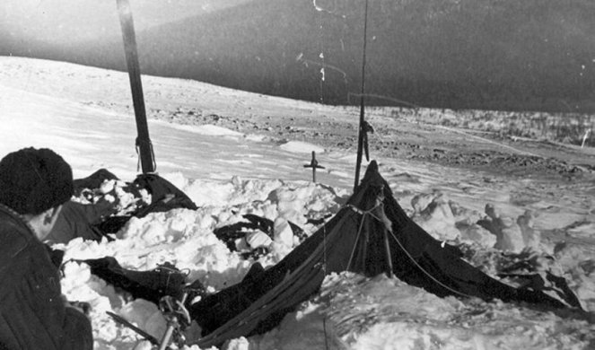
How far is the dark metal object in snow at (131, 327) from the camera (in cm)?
323.6
